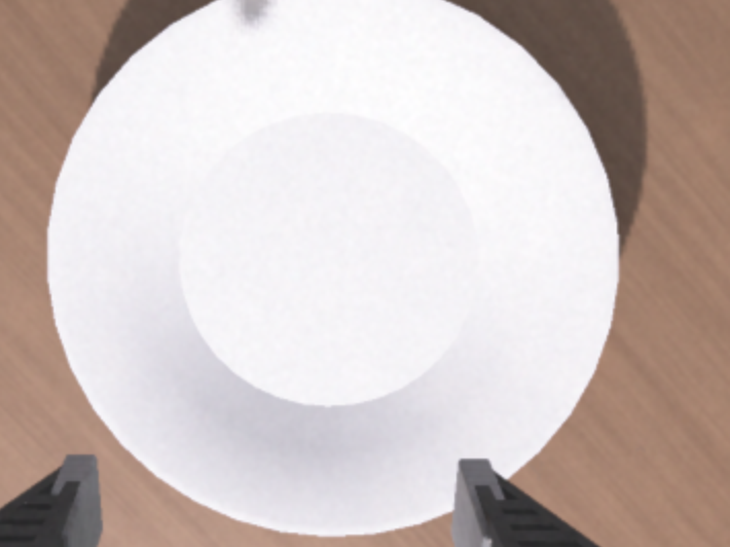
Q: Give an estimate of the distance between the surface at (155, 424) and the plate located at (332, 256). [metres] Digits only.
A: 0.070
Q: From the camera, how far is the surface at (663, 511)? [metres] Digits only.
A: 0.277
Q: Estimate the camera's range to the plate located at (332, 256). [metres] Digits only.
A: 0.255
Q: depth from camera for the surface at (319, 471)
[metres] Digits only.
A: 0.259
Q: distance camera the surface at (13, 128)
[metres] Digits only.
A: 0.251
